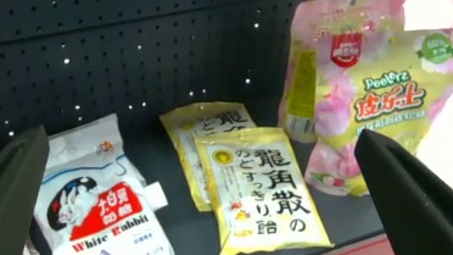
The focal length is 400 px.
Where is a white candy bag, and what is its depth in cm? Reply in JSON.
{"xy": [106, 238], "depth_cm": 44.0}
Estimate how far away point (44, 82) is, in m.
0.528
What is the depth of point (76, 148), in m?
0.508
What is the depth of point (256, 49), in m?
0.610
